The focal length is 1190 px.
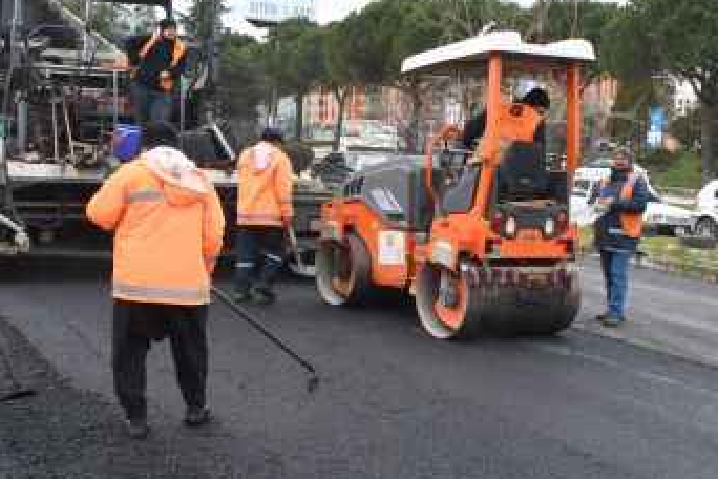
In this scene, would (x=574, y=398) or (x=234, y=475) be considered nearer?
(x=234, y=475)

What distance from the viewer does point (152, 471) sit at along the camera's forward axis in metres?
4.91

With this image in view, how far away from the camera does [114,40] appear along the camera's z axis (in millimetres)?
11737

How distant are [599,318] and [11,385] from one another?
17.4 feet

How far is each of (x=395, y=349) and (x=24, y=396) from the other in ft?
9.08

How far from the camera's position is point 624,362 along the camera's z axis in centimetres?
799

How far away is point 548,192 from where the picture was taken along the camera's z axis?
27.6 ft

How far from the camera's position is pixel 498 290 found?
26.6 ft

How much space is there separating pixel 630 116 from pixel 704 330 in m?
27.0

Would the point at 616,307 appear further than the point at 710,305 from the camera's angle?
No

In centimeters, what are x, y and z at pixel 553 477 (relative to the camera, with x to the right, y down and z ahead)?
(83, 102, 519)

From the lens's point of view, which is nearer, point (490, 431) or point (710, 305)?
point (490, 431)

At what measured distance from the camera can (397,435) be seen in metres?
5.70

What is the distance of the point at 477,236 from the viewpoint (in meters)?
7.98

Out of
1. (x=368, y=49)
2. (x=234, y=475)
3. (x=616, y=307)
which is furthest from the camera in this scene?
(x=368, y=49)

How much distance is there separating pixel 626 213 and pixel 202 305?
4.96m

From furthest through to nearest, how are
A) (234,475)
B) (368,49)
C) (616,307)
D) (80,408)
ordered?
(368,49)
(616,307)
(80,408)
(234,475)

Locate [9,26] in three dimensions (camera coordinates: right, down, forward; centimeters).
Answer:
(-308, -188, 1028)

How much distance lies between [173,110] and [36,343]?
3.65 metres

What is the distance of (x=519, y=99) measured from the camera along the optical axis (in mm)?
8083

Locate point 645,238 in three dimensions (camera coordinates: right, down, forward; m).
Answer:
(4.98, -0.02, 21.18)

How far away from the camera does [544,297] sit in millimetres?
8342

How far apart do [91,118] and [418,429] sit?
580 centimetres
